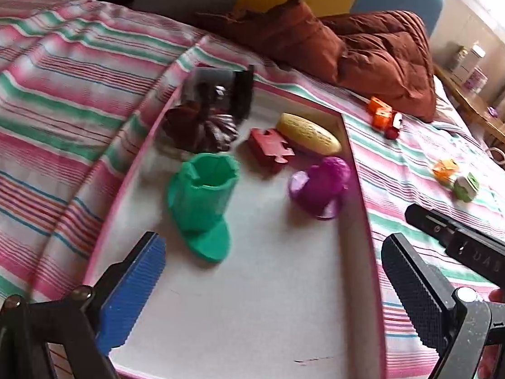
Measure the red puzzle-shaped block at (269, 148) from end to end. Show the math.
Real span ≈ 4.9 cm
Opposite edges: (252, 129), (285, 165)
Apparent span = sqrt((285 - 252)^2 + (165 - 129)^2) = 49 px
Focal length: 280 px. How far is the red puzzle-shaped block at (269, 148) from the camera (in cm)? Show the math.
Distance from the camera = focal length * real span / apparent span = 280 * 4.9 / 49 = 28.0 cm
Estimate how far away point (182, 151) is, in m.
0.237
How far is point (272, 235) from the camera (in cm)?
21.4
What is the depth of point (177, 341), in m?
0.133
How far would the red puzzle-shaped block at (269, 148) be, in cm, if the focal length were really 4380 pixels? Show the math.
Distance from the camera = focal length * real span / apparent span = 4380 * 4.9 / 49 = 438.0 cm
